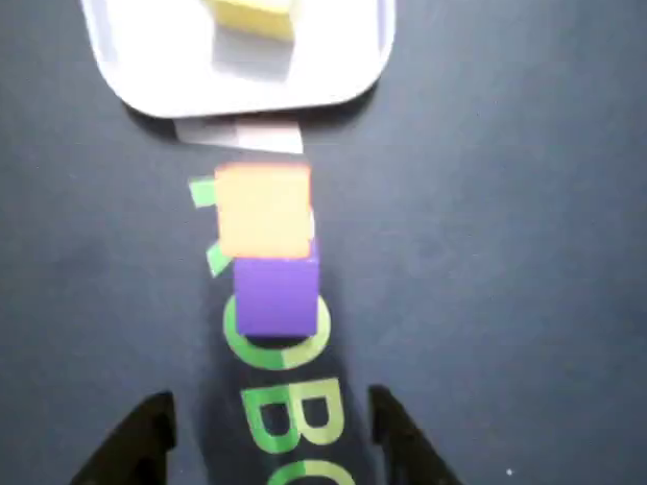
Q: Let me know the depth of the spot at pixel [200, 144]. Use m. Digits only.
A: 0.174
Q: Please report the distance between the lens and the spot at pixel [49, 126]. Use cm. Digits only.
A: 16.8
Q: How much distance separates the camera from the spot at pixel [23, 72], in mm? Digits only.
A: 164
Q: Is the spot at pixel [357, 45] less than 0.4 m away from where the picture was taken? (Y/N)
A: Y
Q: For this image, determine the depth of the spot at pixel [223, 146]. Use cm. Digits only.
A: 17.6
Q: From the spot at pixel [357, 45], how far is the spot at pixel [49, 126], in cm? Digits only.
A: 14.8
